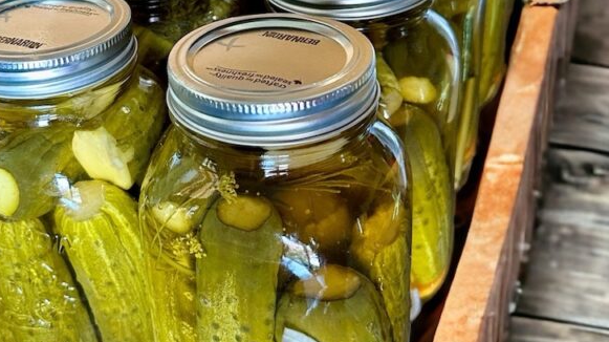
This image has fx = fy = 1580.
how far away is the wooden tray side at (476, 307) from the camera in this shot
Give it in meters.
0.622 m
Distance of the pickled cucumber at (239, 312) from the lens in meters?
0.566 m
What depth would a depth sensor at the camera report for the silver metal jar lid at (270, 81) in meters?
0.551 m
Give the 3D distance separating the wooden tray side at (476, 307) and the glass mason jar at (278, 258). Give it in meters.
0.104 m
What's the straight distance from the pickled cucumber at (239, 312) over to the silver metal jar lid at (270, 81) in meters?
0.084 m
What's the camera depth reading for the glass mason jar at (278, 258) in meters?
0.561 m
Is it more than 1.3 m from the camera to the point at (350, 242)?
Nope
